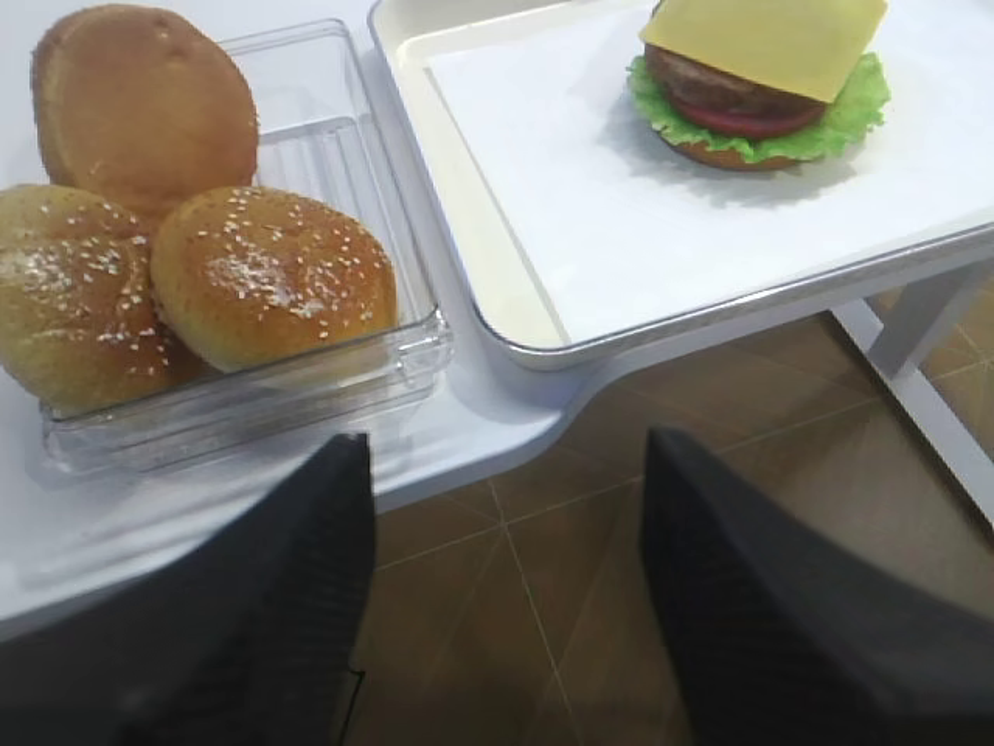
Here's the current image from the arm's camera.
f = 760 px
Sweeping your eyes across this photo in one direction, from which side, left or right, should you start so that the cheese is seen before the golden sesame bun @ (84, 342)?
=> Right
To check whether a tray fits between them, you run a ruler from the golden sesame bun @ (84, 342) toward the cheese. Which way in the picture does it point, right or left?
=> Right
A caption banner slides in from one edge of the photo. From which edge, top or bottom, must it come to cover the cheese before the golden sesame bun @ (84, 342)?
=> Top
